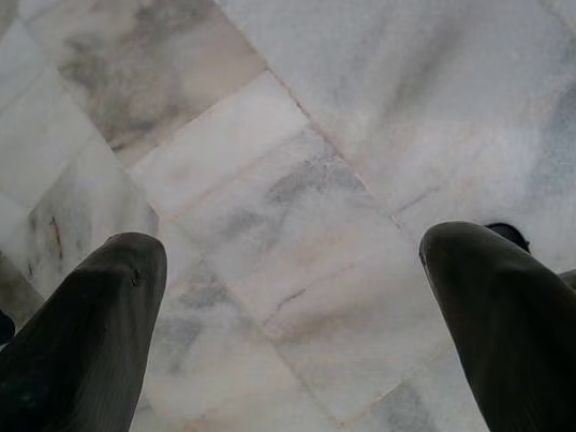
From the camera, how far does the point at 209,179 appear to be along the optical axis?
2.332ft

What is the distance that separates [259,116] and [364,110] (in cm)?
16.1

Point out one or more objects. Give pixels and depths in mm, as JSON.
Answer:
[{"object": "marble floor", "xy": [352, 106], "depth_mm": 643}]

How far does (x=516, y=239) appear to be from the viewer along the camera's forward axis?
1.930 ft

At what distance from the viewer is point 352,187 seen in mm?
648

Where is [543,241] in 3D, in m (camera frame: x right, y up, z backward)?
(0.334, -0.034, -0.583)

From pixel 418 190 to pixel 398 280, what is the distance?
0.131 metres

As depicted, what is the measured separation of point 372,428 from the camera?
650 mm

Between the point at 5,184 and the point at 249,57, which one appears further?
the point at 5,184

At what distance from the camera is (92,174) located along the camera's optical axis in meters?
0.785

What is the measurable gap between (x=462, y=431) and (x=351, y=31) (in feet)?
1.934

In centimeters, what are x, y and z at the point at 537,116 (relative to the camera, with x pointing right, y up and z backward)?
(32.5, 13.0, -58.3)

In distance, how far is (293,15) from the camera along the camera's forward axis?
662 mm

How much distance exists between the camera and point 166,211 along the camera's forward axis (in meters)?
0.736

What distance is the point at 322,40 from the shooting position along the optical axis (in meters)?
0.652

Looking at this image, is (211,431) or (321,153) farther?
(211,431)

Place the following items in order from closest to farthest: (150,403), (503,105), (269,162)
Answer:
(503,105) < (269,162) < (150,403)

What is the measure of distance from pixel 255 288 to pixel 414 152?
0.315 m
